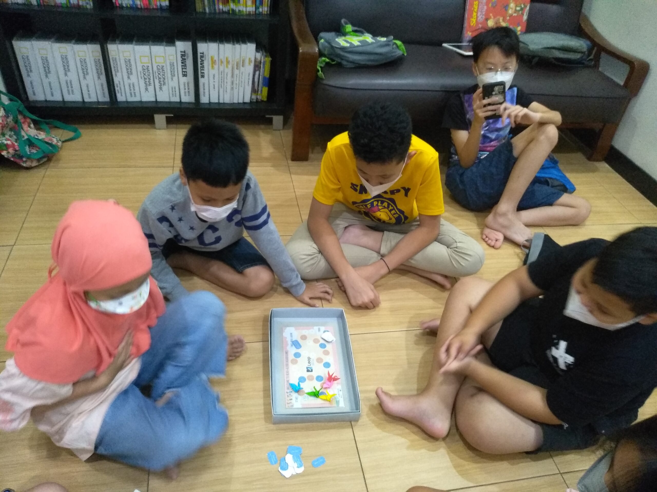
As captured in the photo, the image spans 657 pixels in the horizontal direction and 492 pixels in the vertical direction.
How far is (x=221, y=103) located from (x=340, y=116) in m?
0.62

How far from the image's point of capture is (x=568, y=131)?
97.6 inches

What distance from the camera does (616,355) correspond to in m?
0.87

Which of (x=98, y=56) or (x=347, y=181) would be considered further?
(x=98, y=56)

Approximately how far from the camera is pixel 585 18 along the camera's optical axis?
2305 millimetres

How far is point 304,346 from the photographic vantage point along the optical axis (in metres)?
1.25

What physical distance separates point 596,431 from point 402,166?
76 cm

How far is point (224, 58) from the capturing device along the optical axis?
2.00 m

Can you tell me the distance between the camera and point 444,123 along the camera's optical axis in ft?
6.11

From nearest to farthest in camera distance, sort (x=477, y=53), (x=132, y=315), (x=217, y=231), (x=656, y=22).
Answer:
(x=132, y=315) → (x=217, y=231) → (x=477, y=53) → (x=656, y=22)

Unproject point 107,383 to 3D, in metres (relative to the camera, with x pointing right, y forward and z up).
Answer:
(-0.42, 0.88, -0.26)

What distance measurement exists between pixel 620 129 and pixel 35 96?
269cm

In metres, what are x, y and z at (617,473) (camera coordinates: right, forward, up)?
(0.48, 0.76, -0.37)

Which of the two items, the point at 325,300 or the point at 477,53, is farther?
the point at 477,53

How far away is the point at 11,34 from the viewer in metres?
1.88

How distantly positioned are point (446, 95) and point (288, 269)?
1.04 metres

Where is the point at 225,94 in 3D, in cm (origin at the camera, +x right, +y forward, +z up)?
(-47, 212, 69)

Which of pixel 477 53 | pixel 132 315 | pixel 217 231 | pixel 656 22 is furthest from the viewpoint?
pixel 656 22

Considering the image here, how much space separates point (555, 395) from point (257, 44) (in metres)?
1.93

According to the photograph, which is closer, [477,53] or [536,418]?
[536,418]

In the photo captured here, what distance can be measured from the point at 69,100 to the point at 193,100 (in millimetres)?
524

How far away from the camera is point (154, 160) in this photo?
1923mm

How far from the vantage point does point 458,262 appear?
4.83ft
